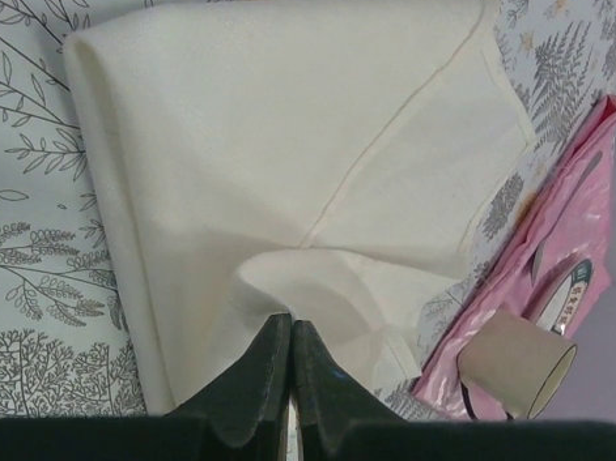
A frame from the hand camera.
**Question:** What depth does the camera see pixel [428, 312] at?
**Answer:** 42.8 centimeters.

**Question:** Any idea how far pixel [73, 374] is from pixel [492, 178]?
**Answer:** 32.2 centimeters.

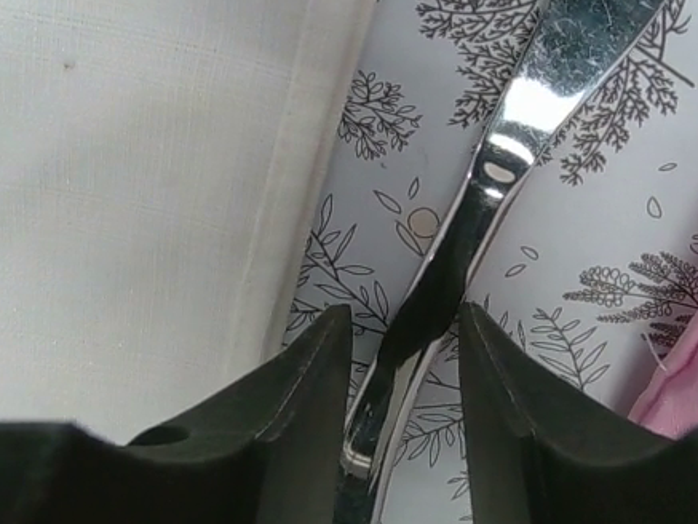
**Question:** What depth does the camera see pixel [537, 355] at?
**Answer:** 15.3 centimeters.

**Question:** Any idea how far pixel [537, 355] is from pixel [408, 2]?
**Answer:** 8.8 centimeters.

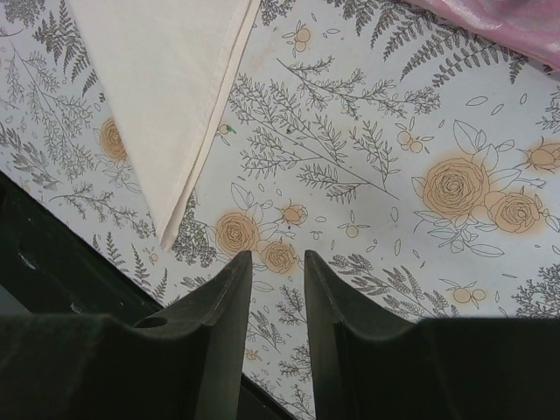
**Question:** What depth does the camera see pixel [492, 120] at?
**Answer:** 22.2 centimeters.

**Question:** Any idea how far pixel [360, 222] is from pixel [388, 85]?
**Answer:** 10.0 centimeters.

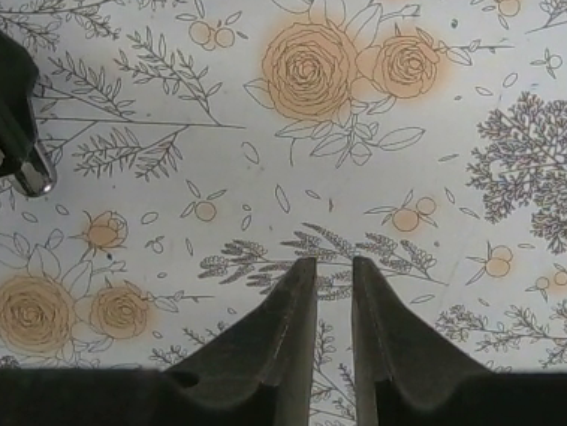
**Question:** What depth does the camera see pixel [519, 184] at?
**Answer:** 25.1 centimeters.

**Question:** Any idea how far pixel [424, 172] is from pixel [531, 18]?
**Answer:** 7.8 centimeters.

